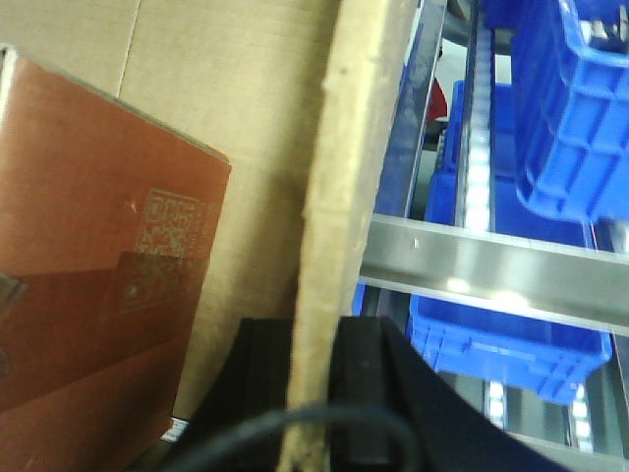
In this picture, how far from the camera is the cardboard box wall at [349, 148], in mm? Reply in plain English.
That's 82 mm.
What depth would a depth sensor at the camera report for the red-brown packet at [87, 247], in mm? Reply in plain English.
I'd say 154 mm.
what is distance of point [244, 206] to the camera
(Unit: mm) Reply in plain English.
Around 266 mm.
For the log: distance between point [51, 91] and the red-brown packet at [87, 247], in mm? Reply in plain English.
Just about 50 mm.
